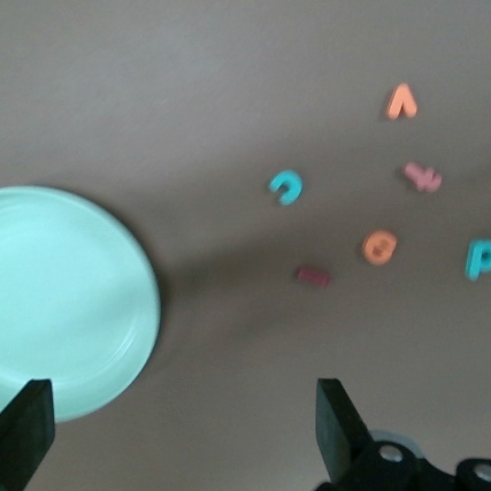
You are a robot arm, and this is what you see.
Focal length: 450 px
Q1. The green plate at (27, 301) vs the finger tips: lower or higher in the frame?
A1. higher

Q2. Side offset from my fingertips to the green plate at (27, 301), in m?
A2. left: 0.14

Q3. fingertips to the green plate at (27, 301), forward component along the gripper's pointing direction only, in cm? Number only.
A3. 20

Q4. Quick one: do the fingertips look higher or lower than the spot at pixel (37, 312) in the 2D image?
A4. lower

